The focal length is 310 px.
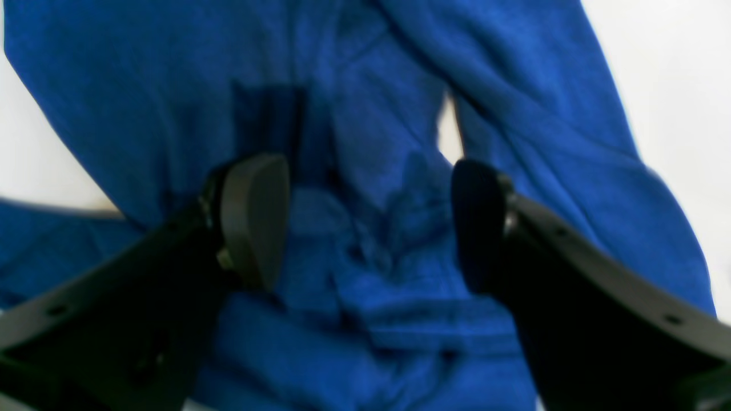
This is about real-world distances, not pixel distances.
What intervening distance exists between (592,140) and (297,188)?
0.419 feet

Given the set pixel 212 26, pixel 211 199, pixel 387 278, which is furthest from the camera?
pixel 387 278

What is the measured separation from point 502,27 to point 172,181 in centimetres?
13.8

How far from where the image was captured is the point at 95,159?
0.116 m

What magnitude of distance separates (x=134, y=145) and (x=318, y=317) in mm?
104

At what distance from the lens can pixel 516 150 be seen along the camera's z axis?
0.134m

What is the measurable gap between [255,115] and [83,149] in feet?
0.209

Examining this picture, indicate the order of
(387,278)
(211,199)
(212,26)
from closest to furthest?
(211,199)
(212,26)
(387,278)

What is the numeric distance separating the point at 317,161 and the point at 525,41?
9.1cm

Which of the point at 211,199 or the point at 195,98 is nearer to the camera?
the point at 211,199

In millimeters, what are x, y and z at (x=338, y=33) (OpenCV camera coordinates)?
(-10, -61, 111)

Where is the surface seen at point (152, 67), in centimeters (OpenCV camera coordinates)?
(-7.5, -4.8, 10.8)

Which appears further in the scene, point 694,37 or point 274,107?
point 694,37

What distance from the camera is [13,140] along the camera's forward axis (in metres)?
0.131

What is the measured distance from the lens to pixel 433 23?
11.2 centimetres

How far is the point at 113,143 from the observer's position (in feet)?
0.376

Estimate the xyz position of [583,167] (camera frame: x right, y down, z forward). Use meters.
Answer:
(0.096, -0.017, 0.138)

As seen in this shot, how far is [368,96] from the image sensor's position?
11.9 cm

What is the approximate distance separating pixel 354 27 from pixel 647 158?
7.06 inches

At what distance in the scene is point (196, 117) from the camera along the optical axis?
116 millimetres

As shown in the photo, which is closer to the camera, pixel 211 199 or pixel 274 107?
pixel 211 199

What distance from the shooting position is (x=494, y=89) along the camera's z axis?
0.122 meters

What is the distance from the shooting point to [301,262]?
5.39 inches
